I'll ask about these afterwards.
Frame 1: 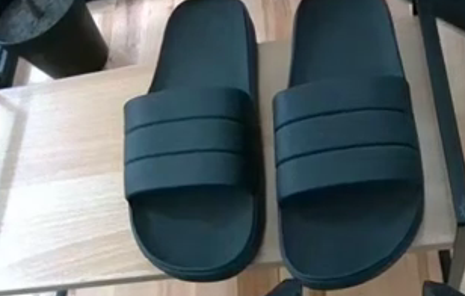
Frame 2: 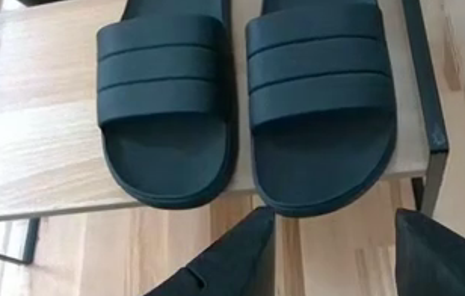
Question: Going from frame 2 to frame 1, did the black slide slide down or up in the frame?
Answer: Down

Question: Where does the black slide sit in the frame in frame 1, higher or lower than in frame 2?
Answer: Lower

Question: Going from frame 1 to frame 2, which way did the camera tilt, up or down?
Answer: Down

